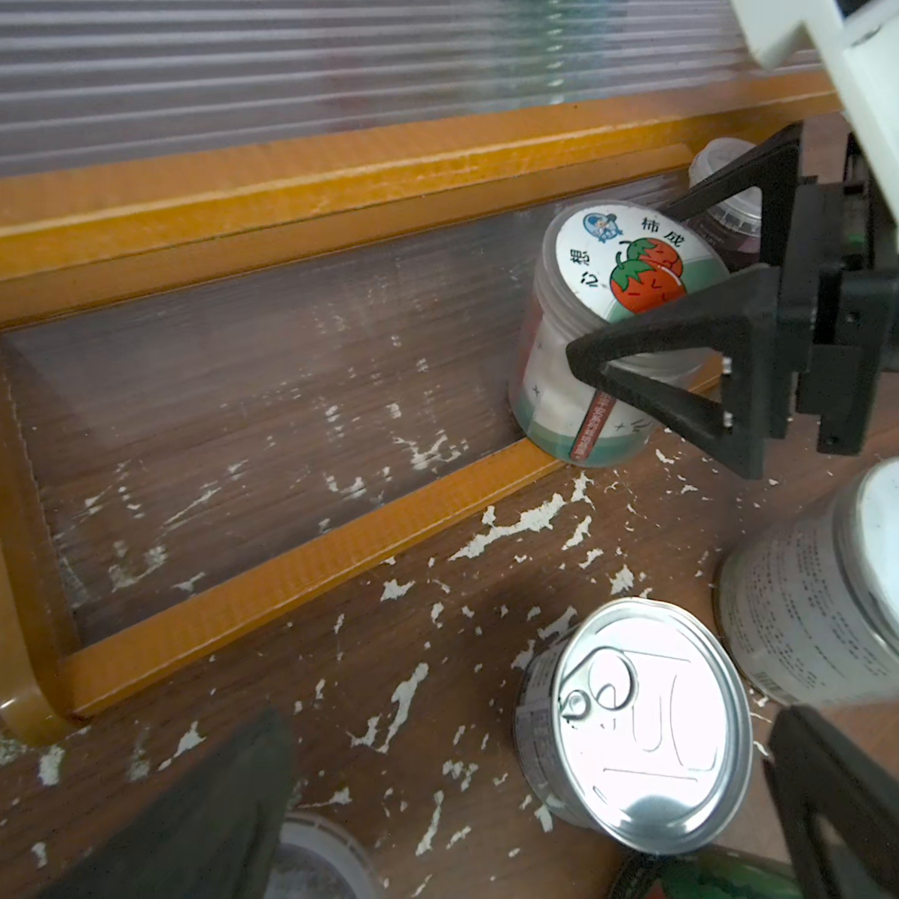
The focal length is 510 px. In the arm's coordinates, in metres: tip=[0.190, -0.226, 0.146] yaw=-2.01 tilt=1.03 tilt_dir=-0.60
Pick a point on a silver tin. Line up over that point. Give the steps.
Silver tin: at (632, 720)
Where the gripper would land: (441, 755)
Offset right in the picture: about 0.058 m
Offset up in the picture: about 0.008 m
Picture right, in the arm's axes = (cos(yaw), sin(yaw)) = (cos(-2.01), sin(-2.01)) = (-0.425, -0.905)
Picture up, in the arm's axes = (-sin(yaw), cos(yaw)) = (0.905, -0.425)
Move = offset right * picture right + offset up * picture up = 0.058 * (-0.425, -0.905) + 0.008 * (0.905, -0.425) = (-0.017, -0.056) m
New position = tip + move = (0.190, -0.226) + (-0.017, -0.056) = (0.173, -0.282) m
Distance to move = sqrt((-0.017)^2 + (-0.056)^2) = 0.059 m
Lined up to begin with (within 0.02 m)? 0.059 >= 0.02, so no
